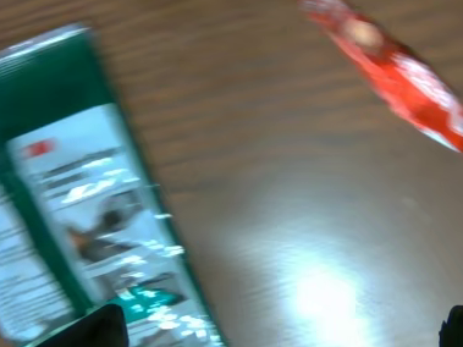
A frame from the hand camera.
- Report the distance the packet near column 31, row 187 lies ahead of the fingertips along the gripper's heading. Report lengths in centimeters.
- That'd be 13.9 cm.
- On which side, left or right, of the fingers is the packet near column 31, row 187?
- The answer is left.
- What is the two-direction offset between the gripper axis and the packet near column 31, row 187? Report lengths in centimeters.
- You'd move 14.8 cm left and 3.1 cm down.
